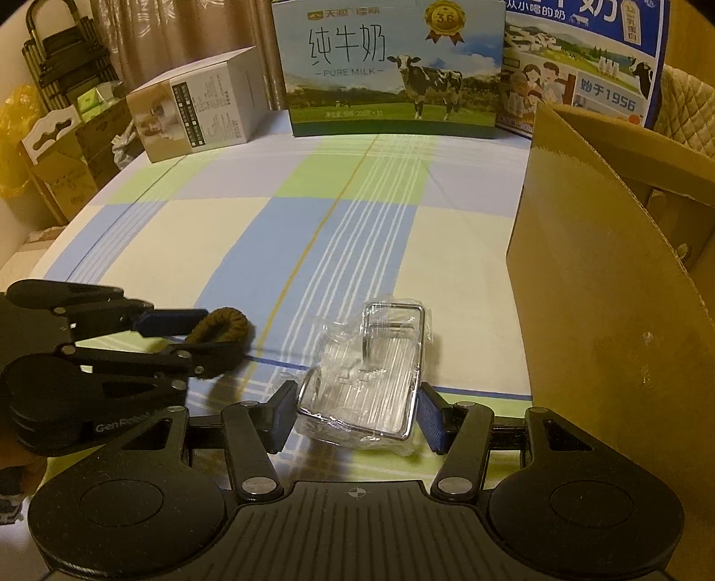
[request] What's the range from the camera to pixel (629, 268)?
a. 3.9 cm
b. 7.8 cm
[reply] b
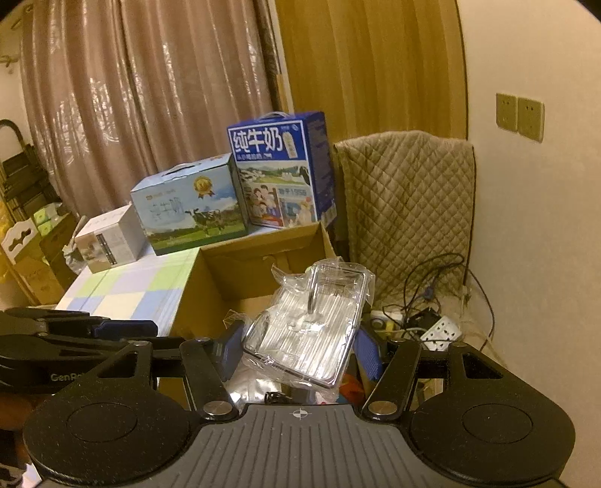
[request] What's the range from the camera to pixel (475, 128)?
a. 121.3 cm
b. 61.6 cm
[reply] b
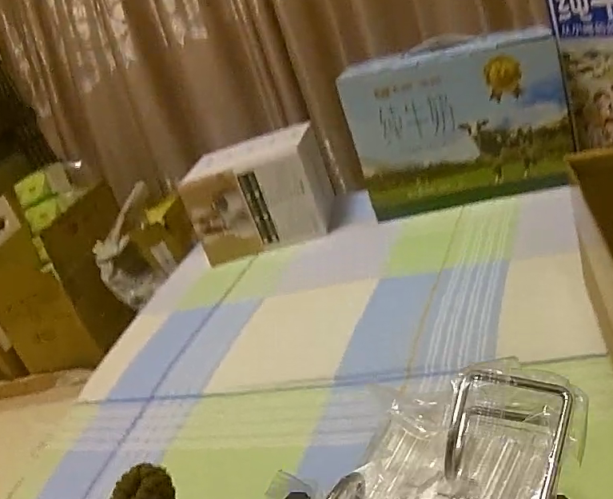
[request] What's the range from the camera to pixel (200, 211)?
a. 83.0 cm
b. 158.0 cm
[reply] a
